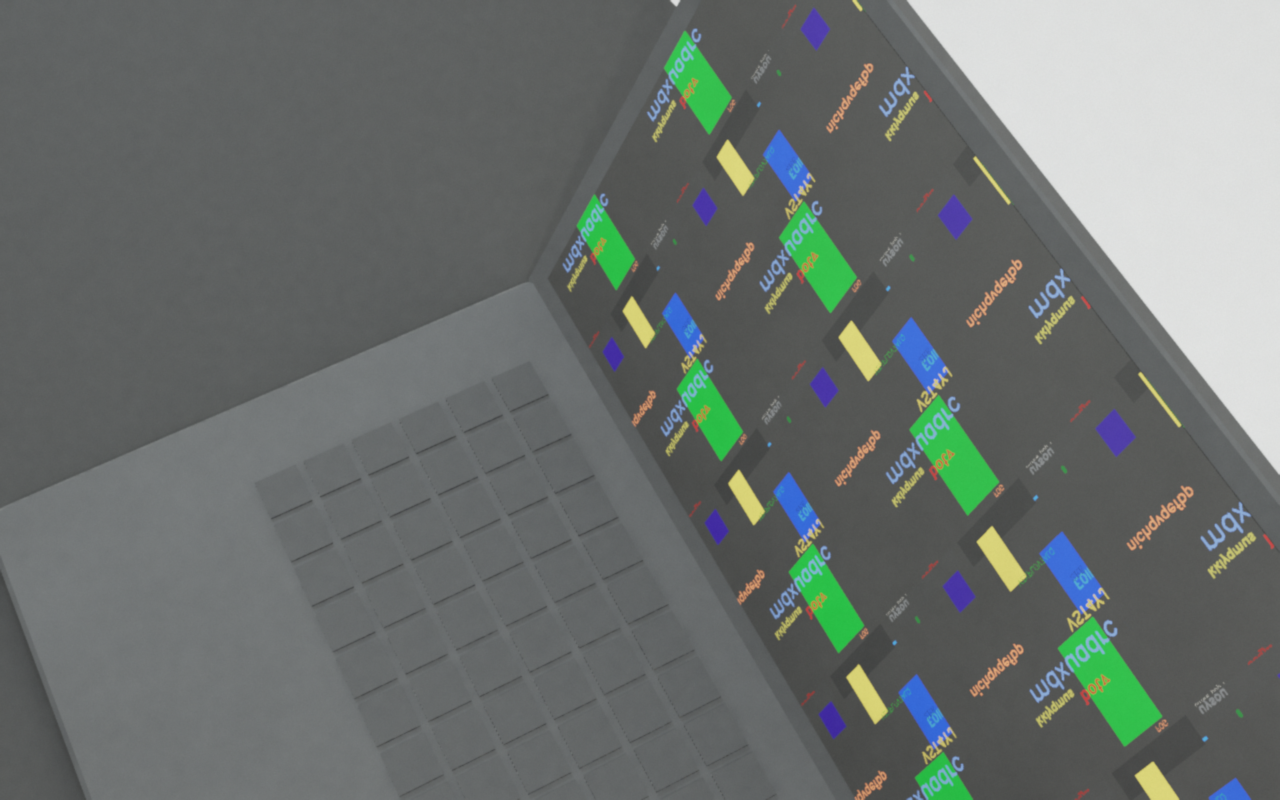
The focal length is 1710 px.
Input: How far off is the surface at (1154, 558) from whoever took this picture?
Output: Approximately 17.7 inches.
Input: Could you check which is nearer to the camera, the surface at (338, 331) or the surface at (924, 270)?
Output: The surface at (924, 270) is the nearer one.
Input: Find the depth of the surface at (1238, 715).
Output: I'd say 17.2 inches.
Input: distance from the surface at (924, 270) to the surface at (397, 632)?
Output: roughly 8.9 inches
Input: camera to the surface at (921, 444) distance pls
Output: 20.1 inches from the camera.
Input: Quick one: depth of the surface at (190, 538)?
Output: Estimated at 24.0 inches.
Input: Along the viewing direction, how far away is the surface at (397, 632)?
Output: Looks like 23.3 inches.
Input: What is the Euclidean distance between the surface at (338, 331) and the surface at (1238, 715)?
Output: approx 14.6 inches
